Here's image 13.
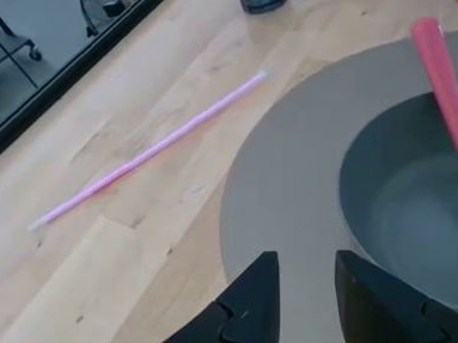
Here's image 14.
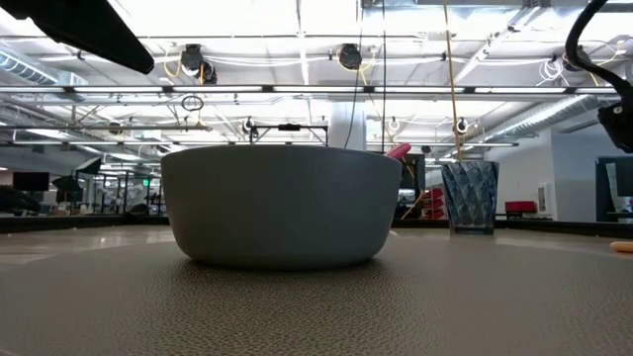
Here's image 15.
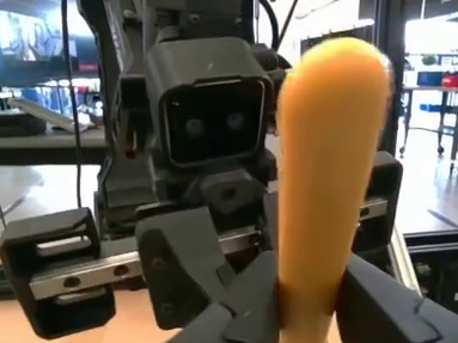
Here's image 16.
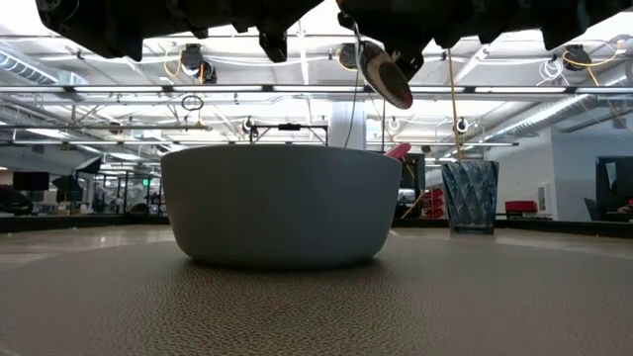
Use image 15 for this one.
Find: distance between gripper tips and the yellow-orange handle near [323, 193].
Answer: 4.7 centimetres
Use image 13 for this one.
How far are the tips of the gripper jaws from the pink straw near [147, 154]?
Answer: 31.7 centimetres
